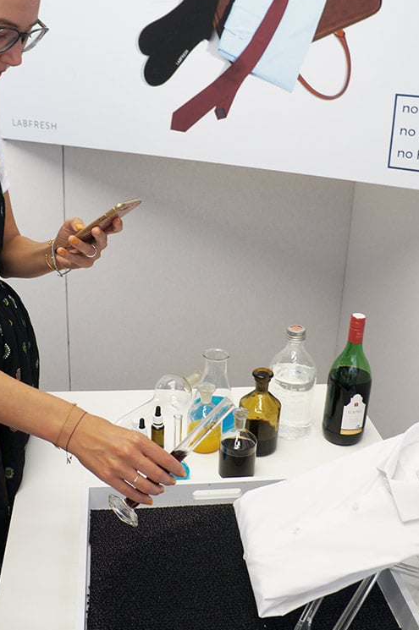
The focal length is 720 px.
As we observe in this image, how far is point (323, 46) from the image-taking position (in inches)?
67.9

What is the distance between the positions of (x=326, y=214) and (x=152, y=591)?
176 centimetres

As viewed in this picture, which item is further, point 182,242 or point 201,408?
point 182,242

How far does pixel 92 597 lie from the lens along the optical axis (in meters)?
1.06

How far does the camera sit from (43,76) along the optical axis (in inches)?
80.6

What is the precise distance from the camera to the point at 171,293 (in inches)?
105

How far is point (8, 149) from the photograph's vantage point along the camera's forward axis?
2.34 meters

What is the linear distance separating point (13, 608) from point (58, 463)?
342 mm

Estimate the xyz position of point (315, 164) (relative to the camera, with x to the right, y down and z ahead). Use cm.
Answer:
(27, -39, 184)

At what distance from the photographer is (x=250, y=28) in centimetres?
178

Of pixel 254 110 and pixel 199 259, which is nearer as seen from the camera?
pixel 254 110

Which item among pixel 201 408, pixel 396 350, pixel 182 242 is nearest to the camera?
pixel 201 408

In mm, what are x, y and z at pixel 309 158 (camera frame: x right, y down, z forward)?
(258, -404, 1848)

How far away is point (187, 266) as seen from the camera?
2622 mm

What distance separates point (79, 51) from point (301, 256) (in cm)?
109

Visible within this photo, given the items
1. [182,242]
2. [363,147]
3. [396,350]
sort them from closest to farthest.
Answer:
1. [363,147]
2. [396,350]
3. [182,242]

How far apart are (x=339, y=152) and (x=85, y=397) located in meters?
0.86

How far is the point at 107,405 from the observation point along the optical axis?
1535mm

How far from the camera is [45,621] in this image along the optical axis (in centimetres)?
103

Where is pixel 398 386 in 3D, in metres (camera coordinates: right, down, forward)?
(0.56, 0.21, 2.17)

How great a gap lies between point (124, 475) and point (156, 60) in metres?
1.30

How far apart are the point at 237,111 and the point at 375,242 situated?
2.46 feet

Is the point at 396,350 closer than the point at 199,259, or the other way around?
the point at 396,350
